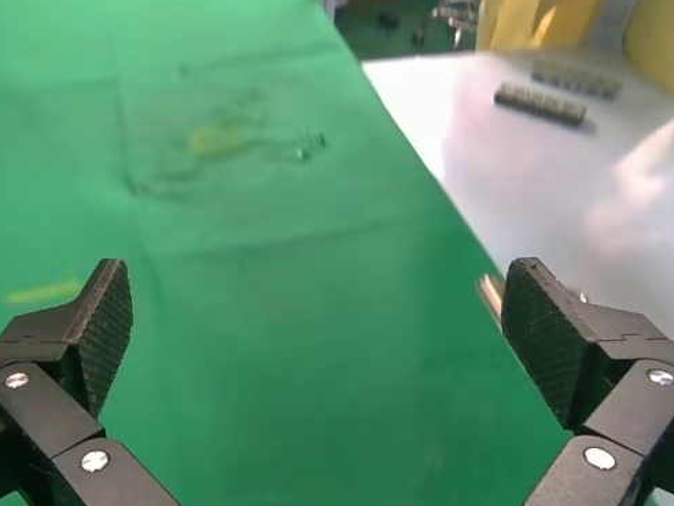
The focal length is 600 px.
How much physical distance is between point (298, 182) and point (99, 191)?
0.542 ft

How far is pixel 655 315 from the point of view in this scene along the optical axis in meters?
0.578

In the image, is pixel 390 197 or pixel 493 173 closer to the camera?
pixel 390 197

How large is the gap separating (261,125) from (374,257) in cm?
18.5

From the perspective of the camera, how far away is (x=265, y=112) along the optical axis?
22.35 inches

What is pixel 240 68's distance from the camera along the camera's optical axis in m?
0.617

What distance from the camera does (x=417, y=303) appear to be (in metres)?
0.429

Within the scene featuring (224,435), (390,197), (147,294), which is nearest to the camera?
(224,435)

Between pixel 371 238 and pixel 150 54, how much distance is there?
342 millimetres

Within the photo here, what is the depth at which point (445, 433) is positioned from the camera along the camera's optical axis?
36.4 cm

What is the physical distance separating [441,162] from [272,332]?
15.04 inches

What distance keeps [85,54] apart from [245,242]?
329mm

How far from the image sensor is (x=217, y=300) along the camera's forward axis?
41.4cm

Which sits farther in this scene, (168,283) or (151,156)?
(151,156)

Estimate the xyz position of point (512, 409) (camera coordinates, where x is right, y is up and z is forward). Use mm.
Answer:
(107, -96, 380)

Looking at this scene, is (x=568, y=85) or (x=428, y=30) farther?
(x=428, y=30)

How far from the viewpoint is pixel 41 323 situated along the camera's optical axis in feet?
0.383

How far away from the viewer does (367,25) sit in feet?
8.667

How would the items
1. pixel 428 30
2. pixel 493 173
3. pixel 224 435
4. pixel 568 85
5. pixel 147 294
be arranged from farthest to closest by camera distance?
pixel 428 30, pixel 568 85, pixel 493 173, pixel 147 294, pixel 224 435

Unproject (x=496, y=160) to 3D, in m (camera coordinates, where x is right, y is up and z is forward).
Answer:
(0.185, 0.109, 0.722)

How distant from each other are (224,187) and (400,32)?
2337mm

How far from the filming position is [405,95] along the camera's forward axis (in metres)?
0.801

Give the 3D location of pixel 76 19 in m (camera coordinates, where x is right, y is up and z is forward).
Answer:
(-0.305, 0.272, 0.668)
